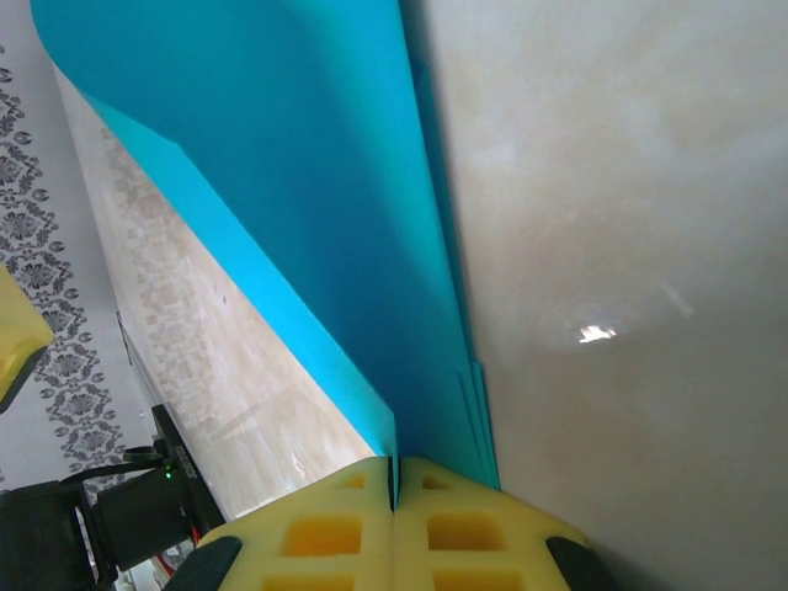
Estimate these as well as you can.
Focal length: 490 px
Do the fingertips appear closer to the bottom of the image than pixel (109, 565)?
no
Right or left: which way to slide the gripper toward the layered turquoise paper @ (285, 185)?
left
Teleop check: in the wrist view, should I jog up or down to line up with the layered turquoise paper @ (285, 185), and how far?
up 55 mm
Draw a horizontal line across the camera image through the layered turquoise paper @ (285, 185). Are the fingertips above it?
no
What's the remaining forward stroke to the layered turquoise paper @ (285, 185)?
about 12 mm
